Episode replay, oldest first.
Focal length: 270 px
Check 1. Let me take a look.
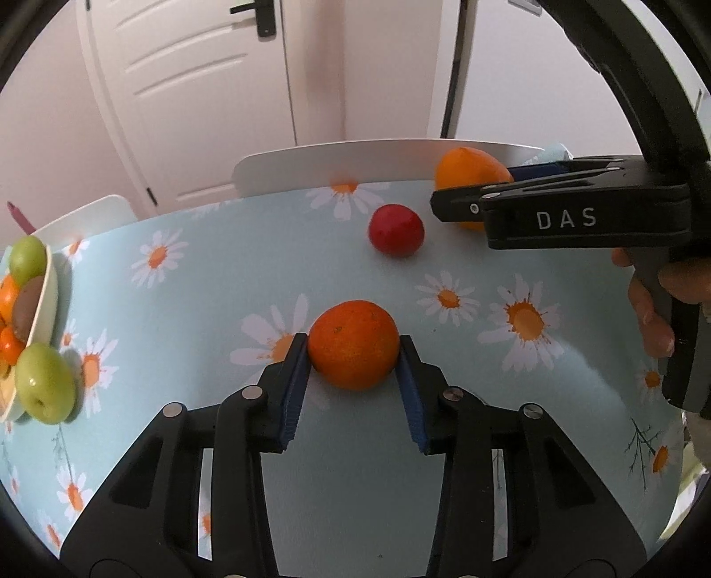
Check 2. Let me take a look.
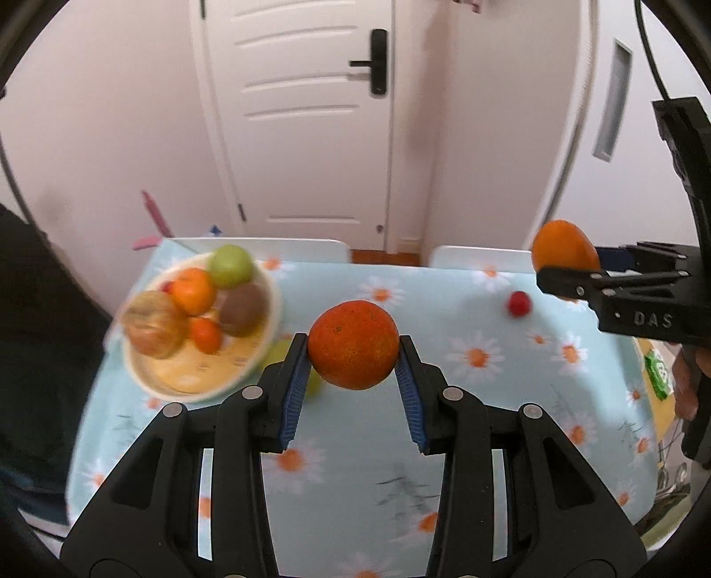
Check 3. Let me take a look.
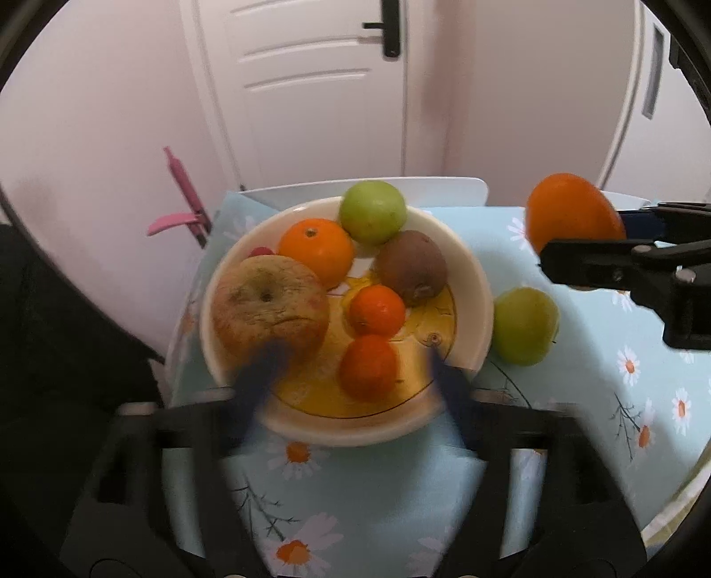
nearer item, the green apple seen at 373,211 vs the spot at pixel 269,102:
The green apple seen at 373,211
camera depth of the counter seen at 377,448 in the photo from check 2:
196 millimetres
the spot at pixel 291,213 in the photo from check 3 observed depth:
233 millimetres
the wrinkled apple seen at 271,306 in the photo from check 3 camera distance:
132 millimetres
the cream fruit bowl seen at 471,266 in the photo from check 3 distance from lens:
184 millimetres
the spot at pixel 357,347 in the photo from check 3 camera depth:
146 millimetres
